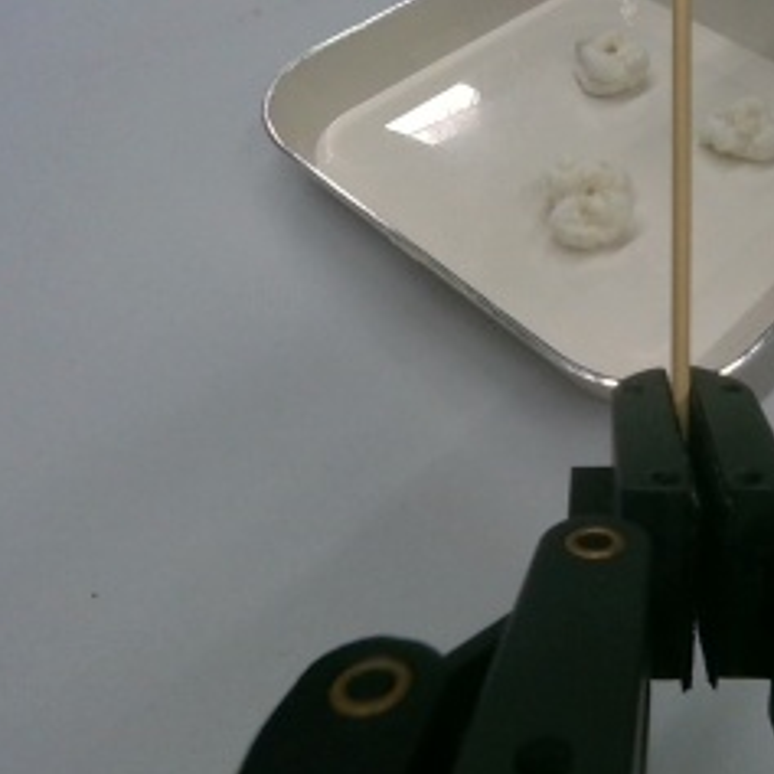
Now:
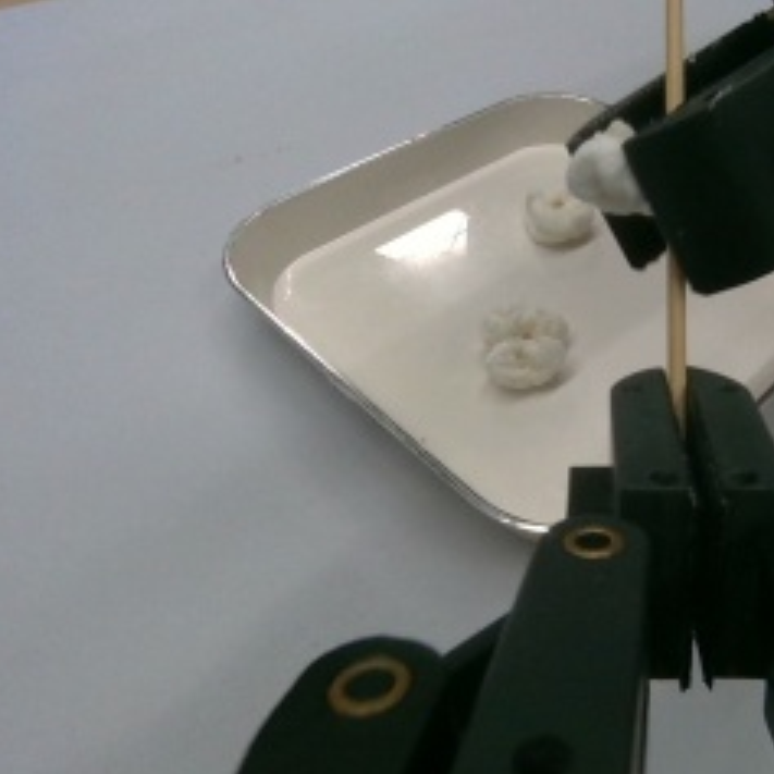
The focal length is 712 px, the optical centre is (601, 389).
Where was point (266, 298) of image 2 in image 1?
[311, 159]
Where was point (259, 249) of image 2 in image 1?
[298, 107]
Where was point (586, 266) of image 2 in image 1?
[645, 116]
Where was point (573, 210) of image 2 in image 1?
[627, 56]
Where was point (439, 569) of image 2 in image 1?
[522, 430]
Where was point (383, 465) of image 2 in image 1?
[454, 328]
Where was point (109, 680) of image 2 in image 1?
[211, 540]
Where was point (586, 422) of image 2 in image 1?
[657, 281]
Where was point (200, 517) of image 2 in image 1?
[276, 384]
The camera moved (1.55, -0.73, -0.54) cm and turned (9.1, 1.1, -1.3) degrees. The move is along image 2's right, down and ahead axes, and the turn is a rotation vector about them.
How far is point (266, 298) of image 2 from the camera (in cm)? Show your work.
In image 1: (311, 159)
Lens distortion: small
Corrected for the turn = (311, 159) rotated by (-9.1, -1.1, 1.3) degrees = (310, 271)
Disparity in x = 310 - 266 = 44 px
Pixels from centre = 310 - 601 = -291 px
Depth = (focal length * move right - pixels from centre * move ahead) / disparity = (712 * 1.55 - (-291) * (-0.54)) / 44 = (1103.6 - 157.14) / 44 = 946.46 / 44 = 21.5 cm
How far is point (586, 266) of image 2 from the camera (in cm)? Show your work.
In image 1: (645, 116)
Lens distortion: small
Corrected for the turn = (645, 116) rotated by (-9.1, -1.1, 1.3) degrees = (634, 240)
Disparity in x = 634 - 586 = 48 px
Pixels from centre = 634 - 601 = 33 px
Depth = (focal length * move right - pixels from centre * move ahead) / disparity = (712 * 1.55 - 33 * (-0.54)) / 48 = (1103.6 - (-17.82)) / 48 = 1121.42 / 48 = 23.4 cm
